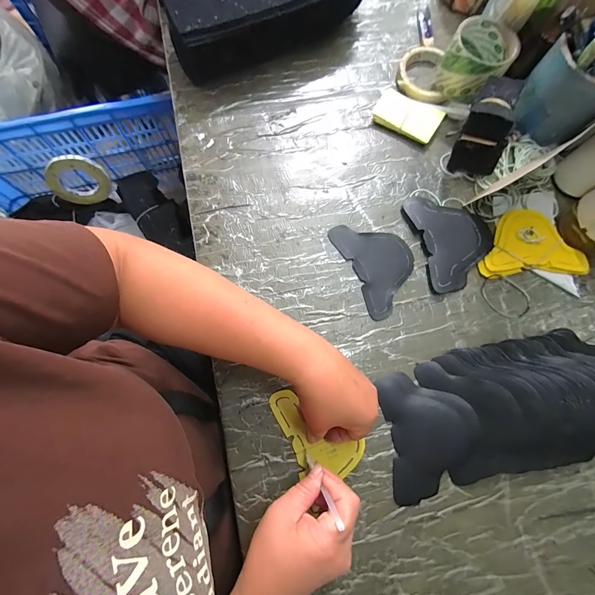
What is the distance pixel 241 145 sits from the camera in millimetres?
446

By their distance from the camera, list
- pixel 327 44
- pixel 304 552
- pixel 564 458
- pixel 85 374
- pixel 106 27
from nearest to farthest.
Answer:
pixel 85 374 < pixel 304 552 < pixel 564 458 < pixel 327 44 < pixel 106 27

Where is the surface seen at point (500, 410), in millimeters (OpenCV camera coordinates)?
(224, 125, 345)

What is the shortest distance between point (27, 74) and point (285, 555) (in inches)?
53.11

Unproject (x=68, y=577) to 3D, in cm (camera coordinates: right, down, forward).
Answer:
(-12.2, 14.9, 16.6)

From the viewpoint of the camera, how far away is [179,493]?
0.761ft

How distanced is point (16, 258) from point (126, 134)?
0.67 m

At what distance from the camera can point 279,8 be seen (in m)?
0.41

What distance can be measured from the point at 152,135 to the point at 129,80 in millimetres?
267

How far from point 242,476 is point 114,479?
0.18m

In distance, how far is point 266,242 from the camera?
413mm

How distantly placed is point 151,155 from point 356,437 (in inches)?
32.20

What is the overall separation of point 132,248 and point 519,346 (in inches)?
17.25

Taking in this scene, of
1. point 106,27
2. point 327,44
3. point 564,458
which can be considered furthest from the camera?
point 106,27

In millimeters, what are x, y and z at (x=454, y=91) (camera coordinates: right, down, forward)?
(225, -296, 447)

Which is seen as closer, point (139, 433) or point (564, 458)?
point (139, 433)

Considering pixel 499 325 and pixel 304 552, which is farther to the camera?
pixel 499 325

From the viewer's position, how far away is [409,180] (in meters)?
0.44

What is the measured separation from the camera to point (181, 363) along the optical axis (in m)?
0.45

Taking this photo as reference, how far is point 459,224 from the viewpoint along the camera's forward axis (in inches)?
16.46

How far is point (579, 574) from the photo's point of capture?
333 millimetres

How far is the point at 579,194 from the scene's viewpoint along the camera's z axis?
418 mm

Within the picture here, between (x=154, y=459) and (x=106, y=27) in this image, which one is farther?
(x=106, y=27)
